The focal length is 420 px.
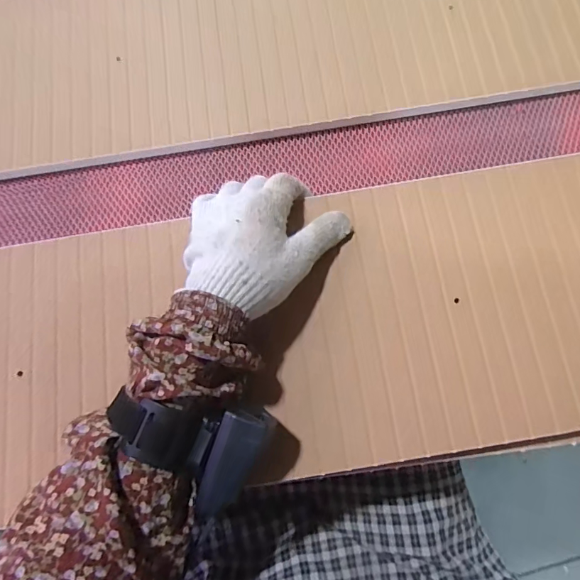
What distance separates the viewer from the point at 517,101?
0.409m

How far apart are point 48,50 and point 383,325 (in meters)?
0.465

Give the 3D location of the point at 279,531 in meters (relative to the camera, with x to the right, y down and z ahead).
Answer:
(-0.008, 0.238, 0.437)

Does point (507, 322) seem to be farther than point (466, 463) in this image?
No

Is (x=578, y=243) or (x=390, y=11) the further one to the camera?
(x=578, y=243)

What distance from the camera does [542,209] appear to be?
515 millimetres

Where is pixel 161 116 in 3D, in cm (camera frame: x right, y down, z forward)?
(-13.3, -18.3, 44.8)

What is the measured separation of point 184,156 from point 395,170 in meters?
0.217

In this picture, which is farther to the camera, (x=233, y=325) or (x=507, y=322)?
(x=507, y=322)

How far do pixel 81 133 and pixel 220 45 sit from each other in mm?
174

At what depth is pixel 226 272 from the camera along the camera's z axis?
30.2 cm

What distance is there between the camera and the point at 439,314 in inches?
20.90

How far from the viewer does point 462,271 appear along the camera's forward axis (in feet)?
1.748

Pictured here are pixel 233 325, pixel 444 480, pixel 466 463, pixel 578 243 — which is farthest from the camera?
pixel 466 463

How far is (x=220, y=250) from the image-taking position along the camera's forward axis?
312mm

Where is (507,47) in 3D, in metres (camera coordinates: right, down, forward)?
(0.228, -0.254, 0.412)

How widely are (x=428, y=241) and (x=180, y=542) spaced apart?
1.392 feet

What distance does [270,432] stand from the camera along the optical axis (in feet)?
0.983

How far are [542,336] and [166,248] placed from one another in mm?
439

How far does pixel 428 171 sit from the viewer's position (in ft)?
1.382

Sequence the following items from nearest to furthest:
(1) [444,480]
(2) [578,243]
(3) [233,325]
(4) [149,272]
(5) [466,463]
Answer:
(3) [233,325] → (4) [149,272] → (1) [444,480] → (2) [578,243] → (5) [466,463]

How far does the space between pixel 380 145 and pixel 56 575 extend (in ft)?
1.369

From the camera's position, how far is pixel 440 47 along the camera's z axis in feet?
1.377
